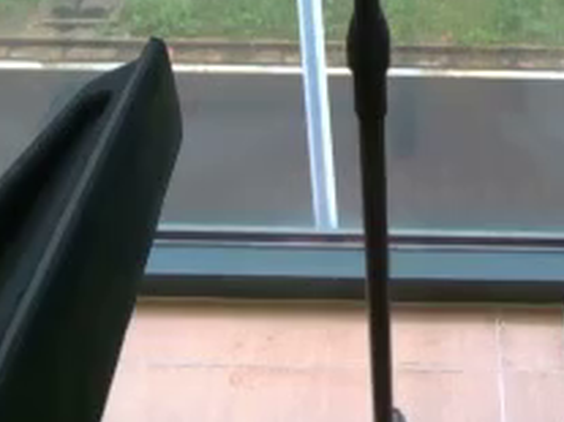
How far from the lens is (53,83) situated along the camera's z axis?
1392mm

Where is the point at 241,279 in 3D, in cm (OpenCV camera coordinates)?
(-5.9, 10.8, 149.1)

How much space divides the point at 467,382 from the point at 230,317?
1.340 ft

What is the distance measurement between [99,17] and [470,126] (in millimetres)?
560

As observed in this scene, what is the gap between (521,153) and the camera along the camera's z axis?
1.333 meters

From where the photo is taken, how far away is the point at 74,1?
128.1 centimetres

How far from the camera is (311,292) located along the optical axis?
4.897ft

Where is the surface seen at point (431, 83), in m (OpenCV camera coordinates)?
(0.219, -0.186, 1.261)

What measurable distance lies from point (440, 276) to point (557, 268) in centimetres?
19.2

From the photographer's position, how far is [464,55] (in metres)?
1.227

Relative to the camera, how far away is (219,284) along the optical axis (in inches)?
59.34

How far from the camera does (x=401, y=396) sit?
4.340 feet

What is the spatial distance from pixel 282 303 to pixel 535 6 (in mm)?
652

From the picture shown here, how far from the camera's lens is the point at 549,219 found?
142.0 centimetres

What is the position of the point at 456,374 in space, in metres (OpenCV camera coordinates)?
(0.266, 0.246, 1.335)

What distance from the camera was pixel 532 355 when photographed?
1339 millimetres
